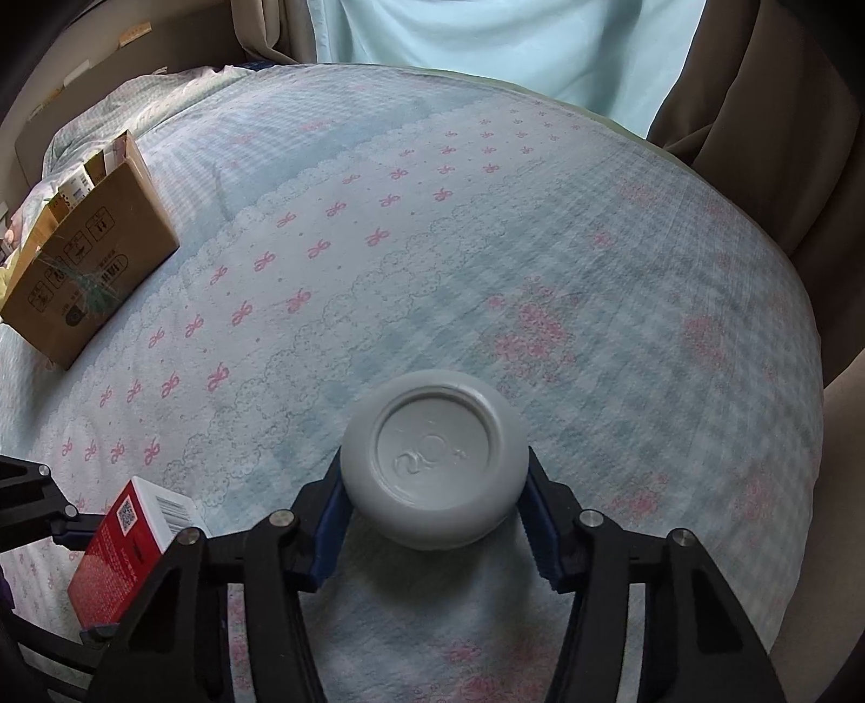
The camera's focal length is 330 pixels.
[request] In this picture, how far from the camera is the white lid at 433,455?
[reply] That's 9 cm.
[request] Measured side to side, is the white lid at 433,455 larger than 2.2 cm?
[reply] yes
